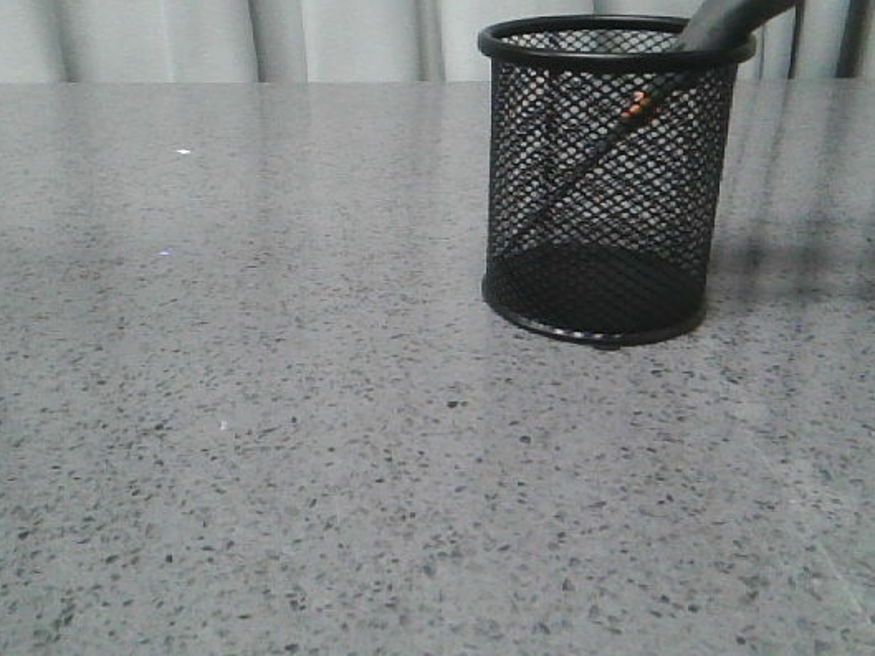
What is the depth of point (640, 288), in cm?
26.3
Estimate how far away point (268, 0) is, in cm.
69.6
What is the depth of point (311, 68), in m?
0.680
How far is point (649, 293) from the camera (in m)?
0.264
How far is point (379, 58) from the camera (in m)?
0.667
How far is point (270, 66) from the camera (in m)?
0.713
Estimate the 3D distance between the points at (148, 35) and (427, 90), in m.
0.246
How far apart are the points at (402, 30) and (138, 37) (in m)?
0.230
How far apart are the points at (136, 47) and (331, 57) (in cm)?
17.6
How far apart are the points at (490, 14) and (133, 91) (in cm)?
31.5
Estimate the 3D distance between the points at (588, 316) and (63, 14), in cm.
60.2
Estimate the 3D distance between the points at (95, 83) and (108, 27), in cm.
5.0
